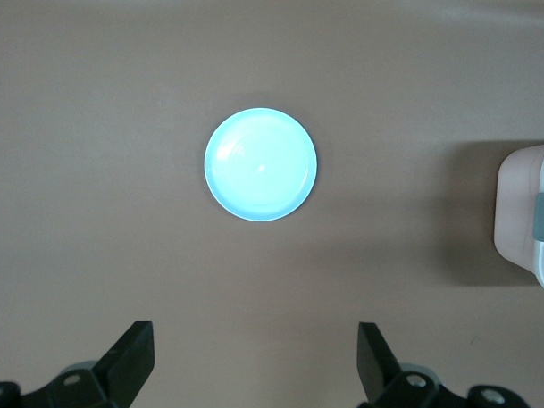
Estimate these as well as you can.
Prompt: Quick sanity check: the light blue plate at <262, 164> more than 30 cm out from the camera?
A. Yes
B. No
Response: A. Yes

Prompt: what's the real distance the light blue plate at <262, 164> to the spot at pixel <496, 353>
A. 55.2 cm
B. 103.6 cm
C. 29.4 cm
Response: A. 55.2 cm

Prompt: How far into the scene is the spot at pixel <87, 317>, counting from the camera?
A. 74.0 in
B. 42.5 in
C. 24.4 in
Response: C. 24.4 in

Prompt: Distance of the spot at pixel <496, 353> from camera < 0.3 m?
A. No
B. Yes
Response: A. No

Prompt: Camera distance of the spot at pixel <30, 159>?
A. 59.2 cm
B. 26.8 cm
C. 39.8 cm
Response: A. 59.2 cm

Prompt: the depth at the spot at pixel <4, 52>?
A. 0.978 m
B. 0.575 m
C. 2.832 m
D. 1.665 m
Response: B. 0.575 m

